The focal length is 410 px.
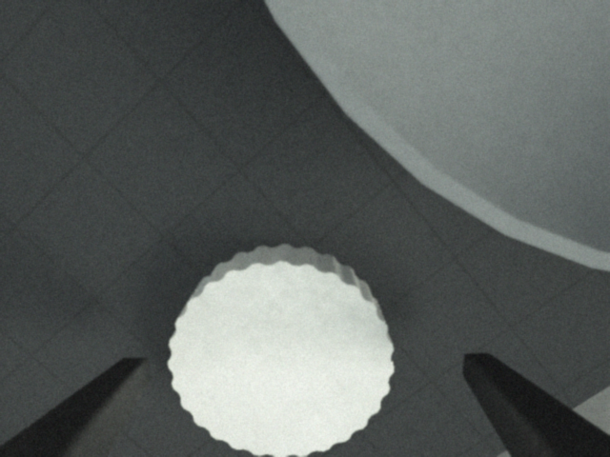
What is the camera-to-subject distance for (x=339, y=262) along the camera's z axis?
0.374 ft

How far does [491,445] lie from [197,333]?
10.1 centimetres

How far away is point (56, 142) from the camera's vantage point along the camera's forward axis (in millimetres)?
105

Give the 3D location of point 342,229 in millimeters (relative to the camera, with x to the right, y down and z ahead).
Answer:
(10, 0, 112)

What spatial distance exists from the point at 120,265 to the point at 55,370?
0.137 ft

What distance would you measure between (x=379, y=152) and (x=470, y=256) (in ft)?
0.129

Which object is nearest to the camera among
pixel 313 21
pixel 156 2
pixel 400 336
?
pixel 313 21

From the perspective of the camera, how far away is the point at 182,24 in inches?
3.83

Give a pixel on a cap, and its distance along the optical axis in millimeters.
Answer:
(281, 352), 107 millimeters

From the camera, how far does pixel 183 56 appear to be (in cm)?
9.9

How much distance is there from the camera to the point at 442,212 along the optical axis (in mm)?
110

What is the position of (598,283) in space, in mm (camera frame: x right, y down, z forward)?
(83, 16, 116)

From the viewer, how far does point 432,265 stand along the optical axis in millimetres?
114

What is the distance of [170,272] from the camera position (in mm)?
115

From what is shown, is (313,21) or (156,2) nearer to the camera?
(313,21)

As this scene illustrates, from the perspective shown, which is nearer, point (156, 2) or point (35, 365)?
point (156, 2)

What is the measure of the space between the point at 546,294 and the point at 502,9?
0.077 metres

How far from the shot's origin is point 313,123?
0.340ft
